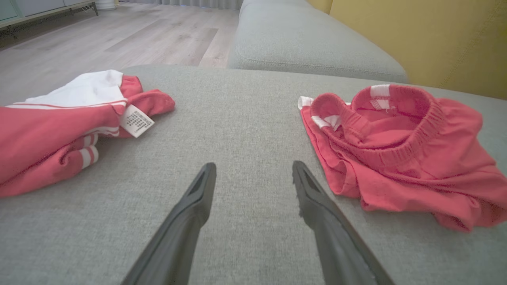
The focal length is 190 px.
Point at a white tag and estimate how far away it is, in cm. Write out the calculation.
Location: (136, 122)
Endpoints: (127, 132), (143, 112)
Size in the image = sqrt((143 - 127)^2 + (132 - 112)^2) = 26 px
Physical size: about 2.6 cm
Distance = focal length * physical size / size in the image = 190 * 2.6 / 26 = 19.0 cm
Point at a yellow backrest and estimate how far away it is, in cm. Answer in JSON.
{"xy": [442, 36], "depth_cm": 50.8}
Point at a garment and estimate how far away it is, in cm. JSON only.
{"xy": [405, 160], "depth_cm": 15.4}
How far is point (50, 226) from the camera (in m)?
0.139
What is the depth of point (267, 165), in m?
0.188
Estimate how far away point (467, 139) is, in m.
0.144
